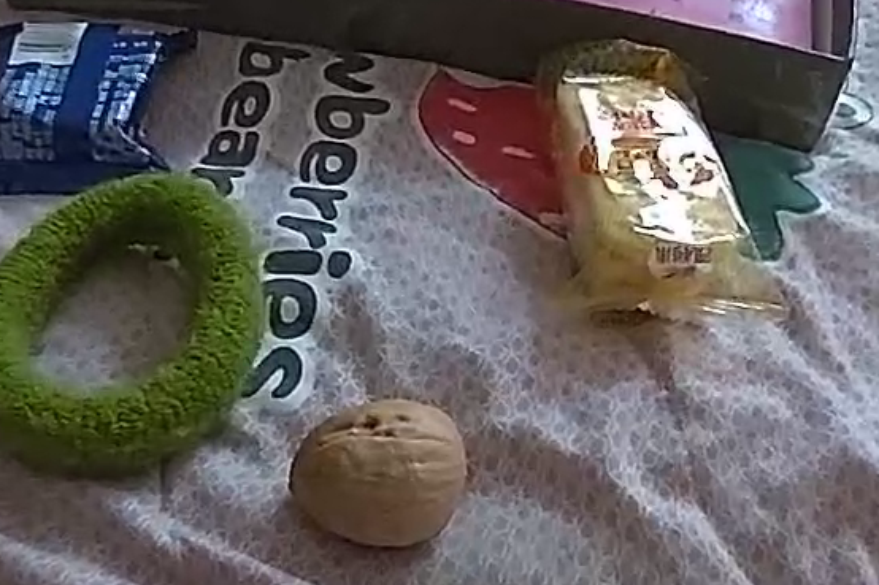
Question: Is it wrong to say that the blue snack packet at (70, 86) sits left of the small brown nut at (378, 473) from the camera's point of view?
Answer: no

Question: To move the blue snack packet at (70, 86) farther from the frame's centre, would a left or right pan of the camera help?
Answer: right

